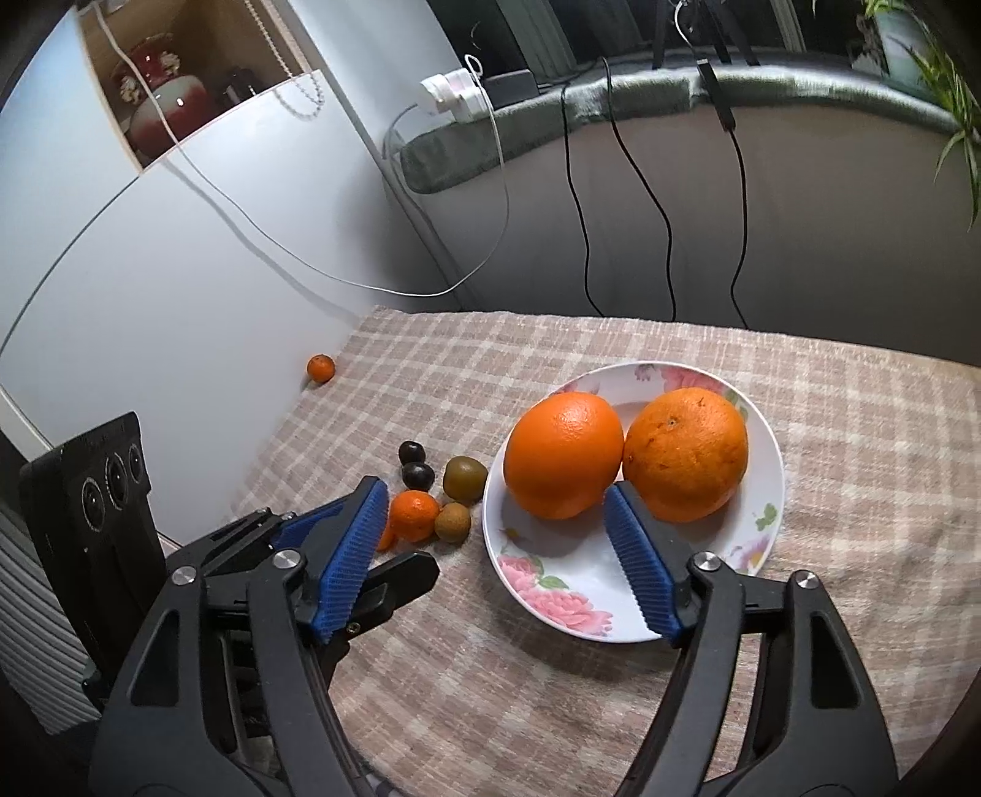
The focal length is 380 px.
**Question:** will need to grip the large smooth orange at (x=563, y=452), how wide is it
**Answer:** About 7.1 cm

**Question:** Find the distance between the large smooth orange at (x=563, y=452) and the white flowered plate at (x=560, y=568).
**Answer:** About 7.1 cm

